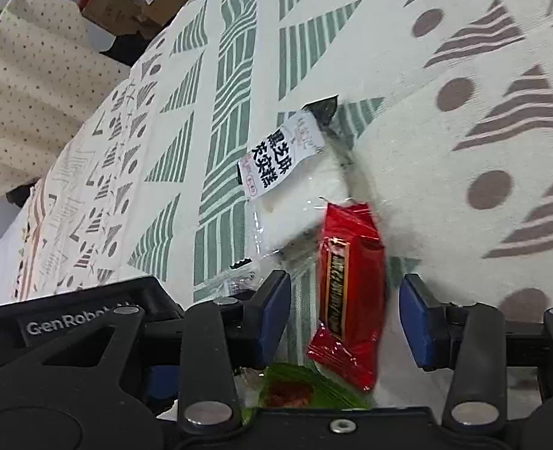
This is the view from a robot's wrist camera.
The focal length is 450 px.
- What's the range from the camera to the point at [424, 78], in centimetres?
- Close to 18.4 centimetres.
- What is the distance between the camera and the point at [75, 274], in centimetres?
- Its depth is about 47.0 centimetres.
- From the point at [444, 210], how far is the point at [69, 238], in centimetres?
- About 51.4 centimetres apart.
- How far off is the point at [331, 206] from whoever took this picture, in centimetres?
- The point at [331, 206] sits about 16.8 centimetres away.
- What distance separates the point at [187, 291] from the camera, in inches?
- Approximately 10.8 inches.
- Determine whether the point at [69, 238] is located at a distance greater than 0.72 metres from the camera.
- No
